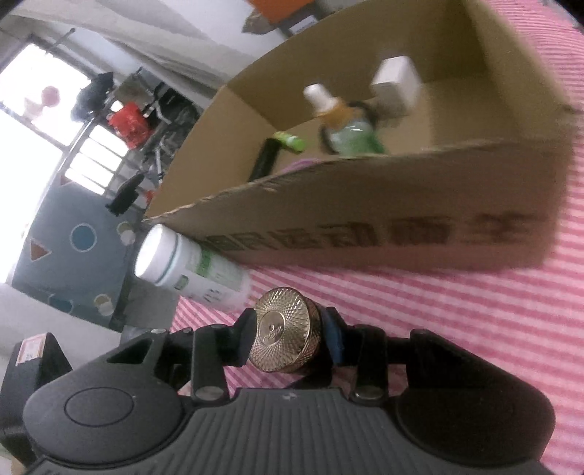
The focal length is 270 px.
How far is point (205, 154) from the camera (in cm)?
29.2
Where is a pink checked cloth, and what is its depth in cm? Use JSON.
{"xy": [502, 302], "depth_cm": 12.0}
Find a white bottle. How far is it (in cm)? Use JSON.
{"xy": [171, 261], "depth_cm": 21.0}
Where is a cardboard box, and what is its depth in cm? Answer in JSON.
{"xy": [467, 190], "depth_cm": 7.9}
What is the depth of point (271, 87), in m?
0.30
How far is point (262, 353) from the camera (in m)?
0.14
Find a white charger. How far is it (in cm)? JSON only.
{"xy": [396, 84], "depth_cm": 19.8}
